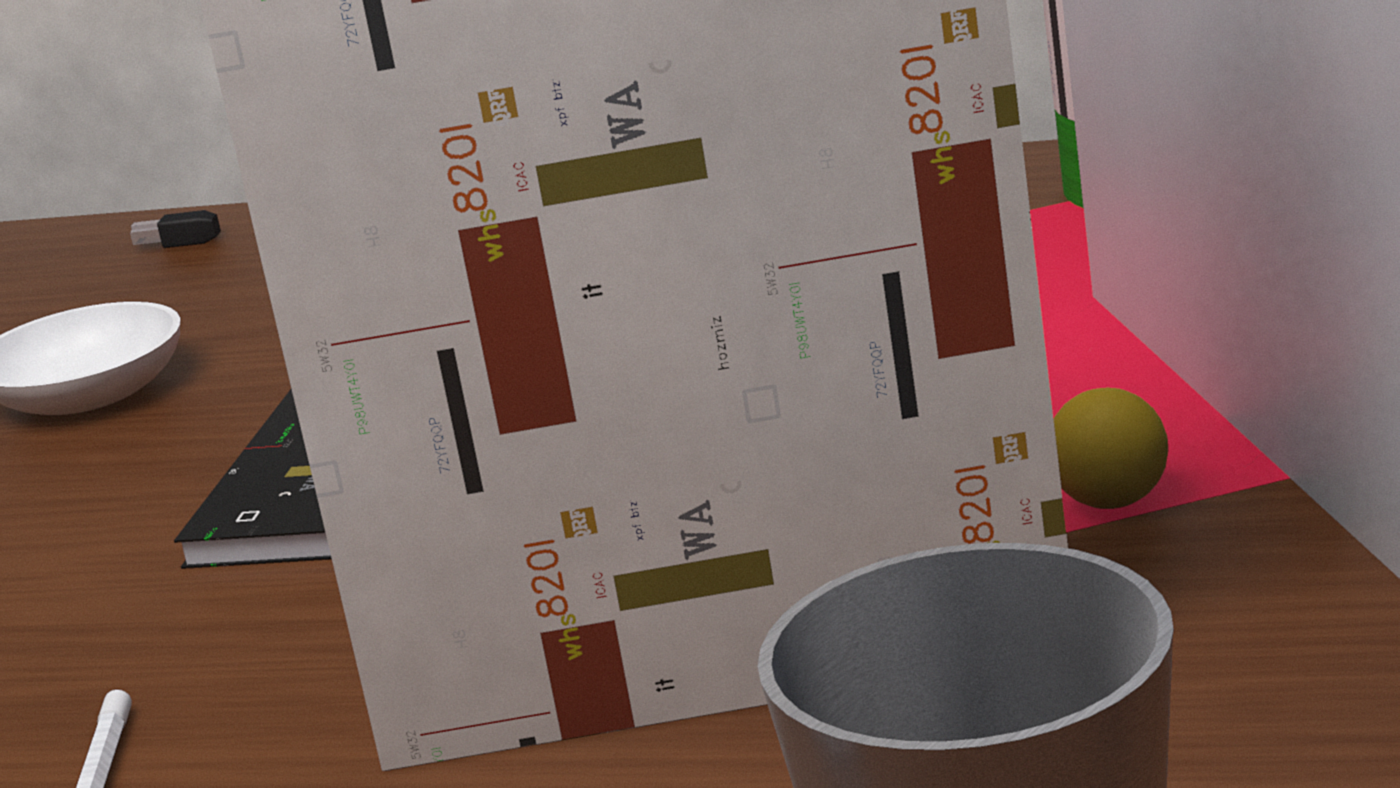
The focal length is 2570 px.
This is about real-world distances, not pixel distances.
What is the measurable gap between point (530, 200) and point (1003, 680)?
0.20m

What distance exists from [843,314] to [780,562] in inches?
3.08

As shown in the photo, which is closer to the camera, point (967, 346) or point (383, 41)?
point (383, 41)

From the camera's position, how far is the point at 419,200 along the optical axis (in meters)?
0.70

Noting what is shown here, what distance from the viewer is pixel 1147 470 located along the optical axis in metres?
0.83

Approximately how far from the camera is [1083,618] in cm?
58.2

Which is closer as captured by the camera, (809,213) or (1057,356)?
(809,213)

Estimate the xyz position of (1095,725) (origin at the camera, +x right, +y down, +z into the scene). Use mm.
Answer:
(80, 67, 518)

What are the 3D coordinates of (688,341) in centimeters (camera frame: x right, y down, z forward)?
(-0.3, -1.5, 72.0)

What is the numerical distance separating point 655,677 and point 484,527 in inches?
2.76

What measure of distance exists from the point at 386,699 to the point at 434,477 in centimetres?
7.3

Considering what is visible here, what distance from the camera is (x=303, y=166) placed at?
69.3 cm

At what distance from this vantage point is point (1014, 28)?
1456mm

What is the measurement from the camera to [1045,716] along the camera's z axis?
0.60m

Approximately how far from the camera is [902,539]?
74.8cm

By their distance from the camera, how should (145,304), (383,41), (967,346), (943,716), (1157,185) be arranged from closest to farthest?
(943,716), (383,41), (967,346), (1157,185), (145,304)

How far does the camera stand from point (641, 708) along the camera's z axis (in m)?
0.76

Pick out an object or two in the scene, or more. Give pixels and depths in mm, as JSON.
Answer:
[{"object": "ball", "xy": [1109, 448], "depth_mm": 825}]
